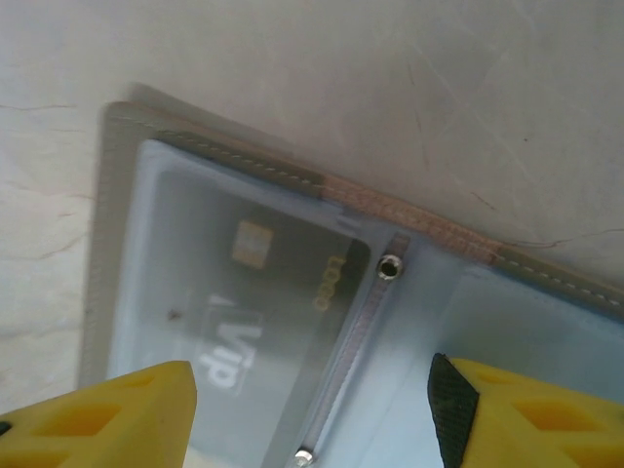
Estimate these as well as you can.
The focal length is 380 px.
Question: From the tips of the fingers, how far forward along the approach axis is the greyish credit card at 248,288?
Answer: Around 1.5 centimeters

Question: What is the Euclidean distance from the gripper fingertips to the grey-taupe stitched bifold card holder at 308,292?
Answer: Around 2.1 centimeters

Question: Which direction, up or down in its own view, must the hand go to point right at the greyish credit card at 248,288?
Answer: Up

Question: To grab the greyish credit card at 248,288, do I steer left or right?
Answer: Left

